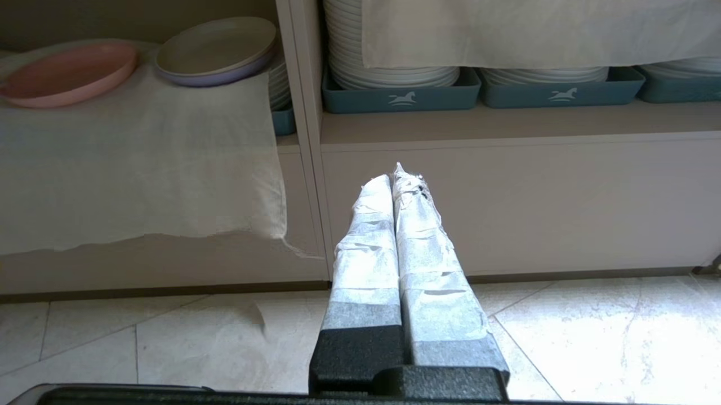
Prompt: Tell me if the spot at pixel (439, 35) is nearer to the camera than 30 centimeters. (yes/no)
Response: No

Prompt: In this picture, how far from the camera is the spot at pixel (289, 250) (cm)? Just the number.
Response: 71.5

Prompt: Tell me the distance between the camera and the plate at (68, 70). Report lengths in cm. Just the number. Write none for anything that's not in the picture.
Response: 61.3

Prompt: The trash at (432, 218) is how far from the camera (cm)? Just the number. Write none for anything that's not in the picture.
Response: none

